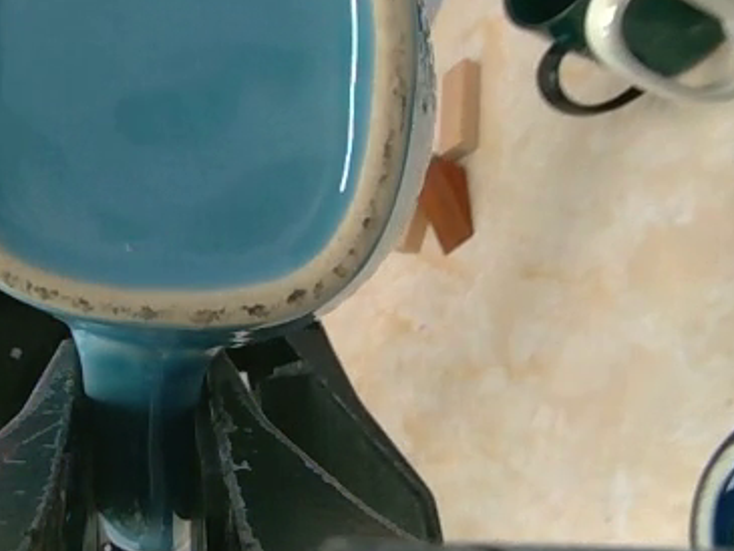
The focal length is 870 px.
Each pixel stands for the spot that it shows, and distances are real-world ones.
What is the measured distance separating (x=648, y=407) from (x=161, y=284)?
39.9cm

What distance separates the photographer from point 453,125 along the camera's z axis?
65.2 centimetres

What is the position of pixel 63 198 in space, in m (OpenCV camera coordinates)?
(-0.032, -0.008, 0.088)

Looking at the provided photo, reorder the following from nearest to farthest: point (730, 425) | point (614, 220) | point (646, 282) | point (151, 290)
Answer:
point (151, 290)
point (730, 425)
point (646, 282)
point (614, 220)

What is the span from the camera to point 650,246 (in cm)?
48.4

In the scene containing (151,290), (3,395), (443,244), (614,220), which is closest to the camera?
(151,290)

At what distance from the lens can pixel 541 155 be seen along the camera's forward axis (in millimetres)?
580

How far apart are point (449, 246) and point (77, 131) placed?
54.7 centimetres

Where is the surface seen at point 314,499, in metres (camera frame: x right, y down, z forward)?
(-0.005, 0.021, 0.085)

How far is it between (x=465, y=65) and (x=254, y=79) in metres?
0.599

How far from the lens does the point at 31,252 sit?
8.7cm

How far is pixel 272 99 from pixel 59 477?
4.5 cm

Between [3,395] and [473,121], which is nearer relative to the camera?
[3,395]

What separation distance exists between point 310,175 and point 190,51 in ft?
0.060

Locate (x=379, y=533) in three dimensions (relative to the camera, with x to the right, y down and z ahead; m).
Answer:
(0.001, 0.023, 0.080)

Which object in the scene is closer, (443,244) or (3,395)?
(3,395)

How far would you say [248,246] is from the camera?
0.299 feet

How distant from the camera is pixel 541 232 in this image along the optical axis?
0.557 m

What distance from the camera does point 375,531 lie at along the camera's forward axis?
0.080m

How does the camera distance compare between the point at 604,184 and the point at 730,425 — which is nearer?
the point at 730,425

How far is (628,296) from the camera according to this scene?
48.5cm

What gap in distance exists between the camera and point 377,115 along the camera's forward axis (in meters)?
0.092

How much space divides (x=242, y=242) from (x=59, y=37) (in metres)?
0.029
